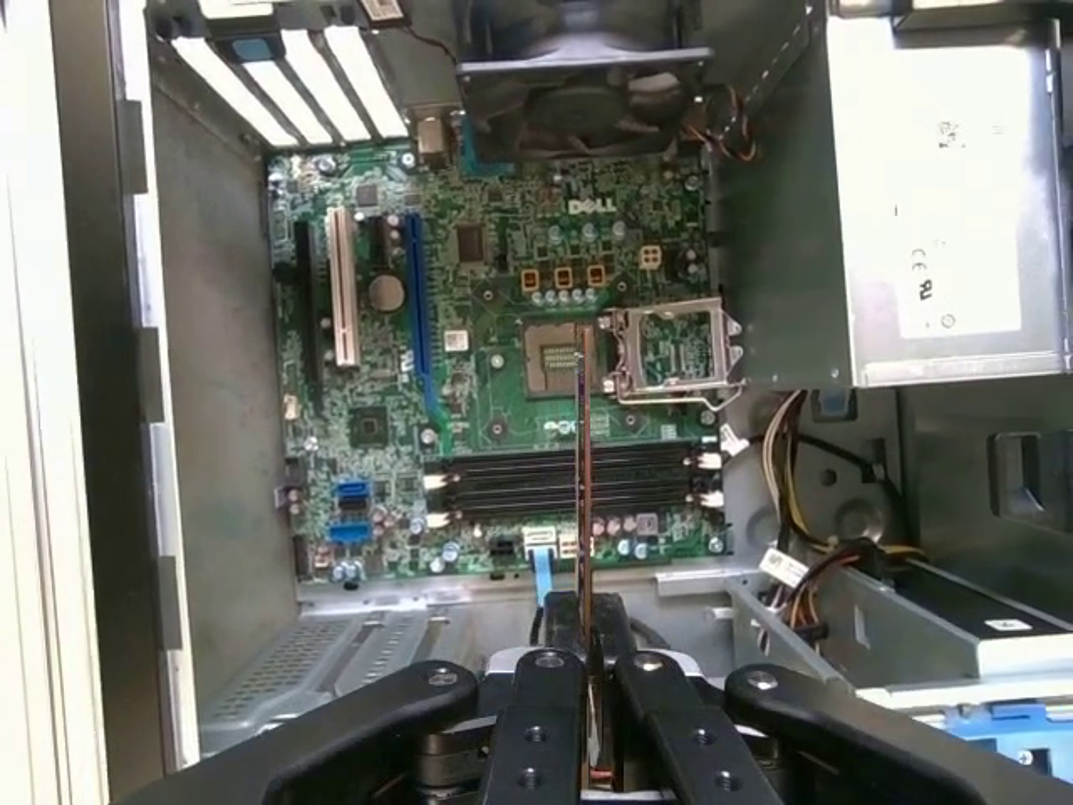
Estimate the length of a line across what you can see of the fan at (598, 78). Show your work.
Physical size: about 8.8 cm
Endpoints: (462, 82), (701, 75)
Apparent size = sqrt((701 - 462)^2 + (82 - 75)^2) = 239 px
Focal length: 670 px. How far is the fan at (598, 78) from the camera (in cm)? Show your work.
Depth = focal length * physical size / apparent size = 670 * 8.8 / 239 = 24.7 cm
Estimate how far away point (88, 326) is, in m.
0.22
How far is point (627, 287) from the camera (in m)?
0.37
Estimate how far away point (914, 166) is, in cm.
23.0
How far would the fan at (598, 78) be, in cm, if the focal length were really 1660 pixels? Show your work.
Depth = focal length * physical size / apparent size = 1660 * 8.8 / 239 = 61.1 cm
